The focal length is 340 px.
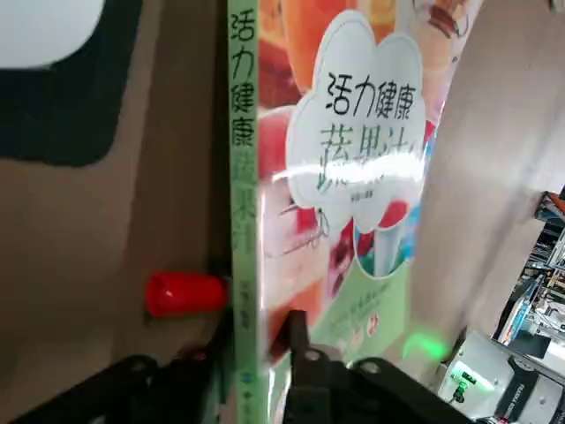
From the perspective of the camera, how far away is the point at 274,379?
147mm

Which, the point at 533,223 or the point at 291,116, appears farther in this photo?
the point at 533,223

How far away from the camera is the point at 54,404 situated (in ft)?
0.284

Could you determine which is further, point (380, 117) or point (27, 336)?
point (380, 117)

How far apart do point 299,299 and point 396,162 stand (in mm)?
95

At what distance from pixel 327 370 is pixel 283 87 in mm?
91

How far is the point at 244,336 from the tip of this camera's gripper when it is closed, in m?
0.024

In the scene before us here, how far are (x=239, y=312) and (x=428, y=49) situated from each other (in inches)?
6.45

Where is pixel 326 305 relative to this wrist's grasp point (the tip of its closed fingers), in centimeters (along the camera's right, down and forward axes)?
(2.9, -0.6, 1.6)

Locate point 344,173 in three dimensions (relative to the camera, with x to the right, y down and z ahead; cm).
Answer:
(2.7, -2.0, 15.5)

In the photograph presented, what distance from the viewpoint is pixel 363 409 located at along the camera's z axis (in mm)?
97

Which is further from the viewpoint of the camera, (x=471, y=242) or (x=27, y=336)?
(x=471, y=242)

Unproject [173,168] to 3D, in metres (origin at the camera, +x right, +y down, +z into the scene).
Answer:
(-0.040, -0.018, 0.124)

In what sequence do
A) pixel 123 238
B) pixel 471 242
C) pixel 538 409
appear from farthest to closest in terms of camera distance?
pixel 538 409
pixel 471 242
pixel 123 238

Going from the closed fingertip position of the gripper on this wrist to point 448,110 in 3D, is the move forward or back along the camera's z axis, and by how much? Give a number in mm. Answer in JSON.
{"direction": "forward", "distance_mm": 118}

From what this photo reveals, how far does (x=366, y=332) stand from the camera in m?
0.223

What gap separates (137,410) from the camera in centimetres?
9.7

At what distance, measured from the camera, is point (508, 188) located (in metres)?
0.550

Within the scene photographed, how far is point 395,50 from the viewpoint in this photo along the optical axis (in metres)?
0.158

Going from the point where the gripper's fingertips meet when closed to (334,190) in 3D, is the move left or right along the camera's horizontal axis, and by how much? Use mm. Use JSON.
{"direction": "right", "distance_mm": 30}

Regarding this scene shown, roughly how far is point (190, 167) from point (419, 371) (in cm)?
59.5

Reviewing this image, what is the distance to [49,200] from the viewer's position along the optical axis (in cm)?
10.0

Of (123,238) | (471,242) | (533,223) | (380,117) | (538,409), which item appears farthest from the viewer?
(533,223)

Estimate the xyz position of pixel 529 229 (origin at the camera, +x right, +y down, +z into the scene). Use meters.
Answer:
(0.684, 0.034, 0.947)

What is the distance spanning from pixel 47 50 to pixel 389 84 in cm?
13.7

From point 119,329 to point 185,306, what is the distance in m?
0.026

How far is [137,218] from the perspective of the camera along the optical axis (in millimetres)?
121
